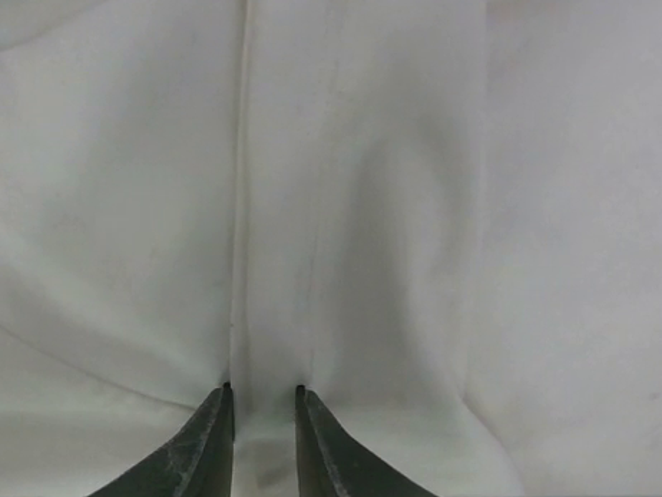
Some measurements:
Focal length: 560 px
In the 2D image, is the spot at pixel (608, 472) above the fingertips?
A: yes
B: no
B: no
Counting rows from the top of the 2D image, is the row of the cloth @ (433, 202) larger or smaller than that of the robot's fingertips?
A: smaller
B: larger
A: smaller
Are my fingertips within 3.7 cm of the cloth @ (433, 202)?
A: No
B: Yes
A: No
